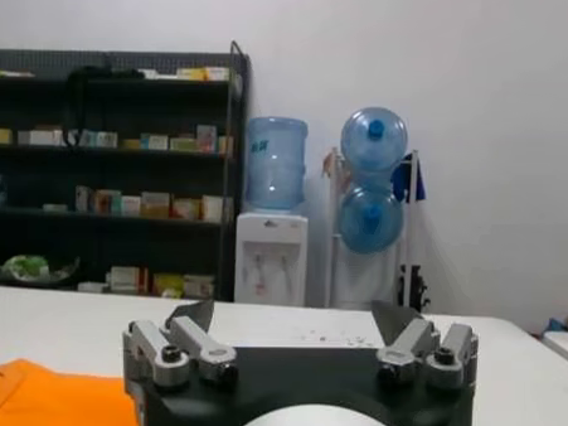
Please report the distance between the lens and the spot at (72,58).
Answer: 7.0 feet
Which is farther out, the spot at (324,0) or the orange fabric near (18,405)?
Answer: the spot at (324,0)
I'd like to know the distance between the orange fabric near (18,405) and the spot at (77,54).
Answer: 7.2 feet
